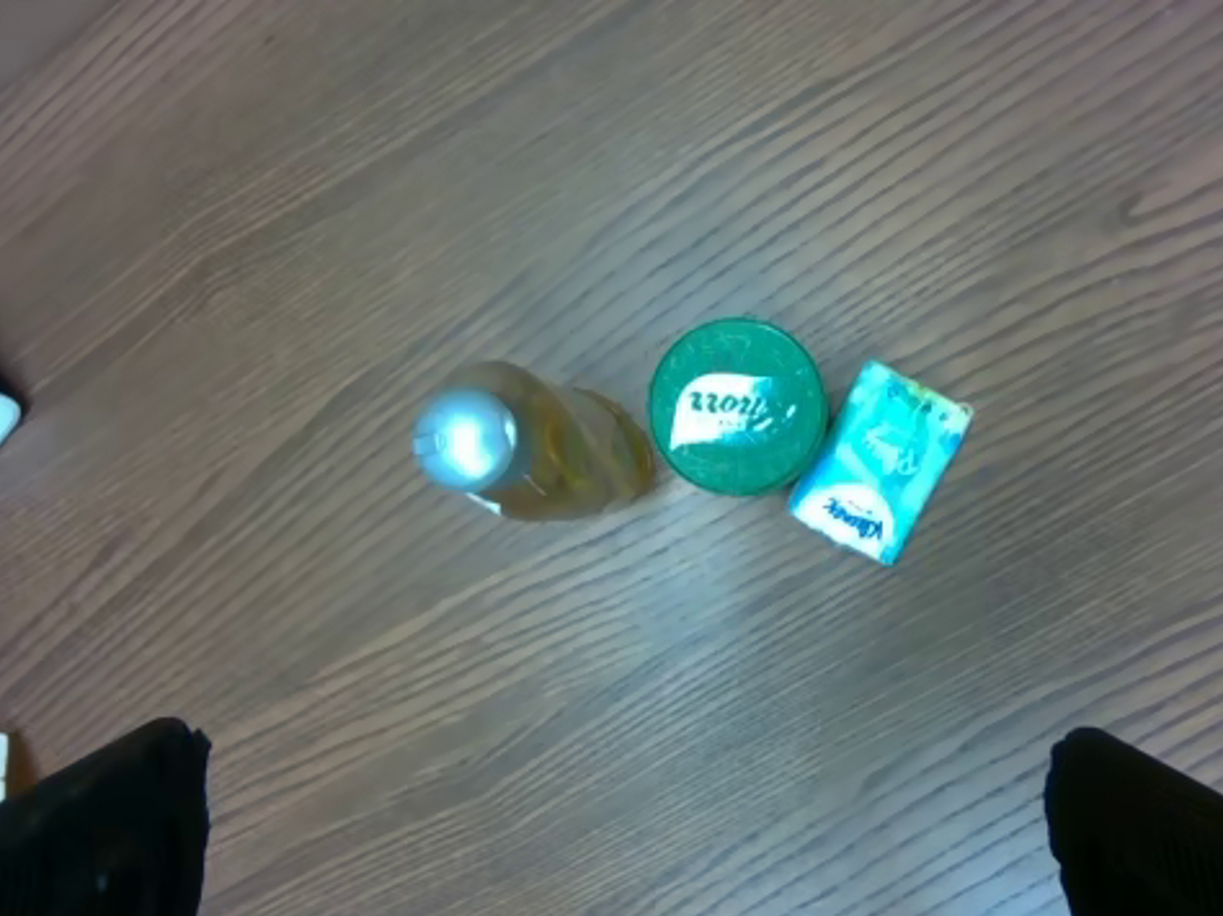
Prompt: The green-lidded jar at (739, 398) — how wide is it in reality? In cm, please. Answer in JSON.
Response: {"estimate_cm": 6.3}

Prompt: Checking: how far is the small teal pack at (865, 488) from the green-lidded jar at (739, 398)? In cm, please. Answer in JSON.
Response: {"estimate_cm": 8.4}

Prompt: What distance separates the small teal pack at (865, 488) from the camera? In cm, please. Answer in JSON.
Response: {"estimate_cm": 34.7}

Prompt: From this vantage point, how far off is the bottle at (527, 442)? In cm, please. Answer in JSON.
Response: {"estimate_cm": 24.0}

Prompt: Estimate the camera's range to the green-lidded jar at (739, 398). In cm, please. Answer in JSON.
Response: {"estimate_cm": 29.7}

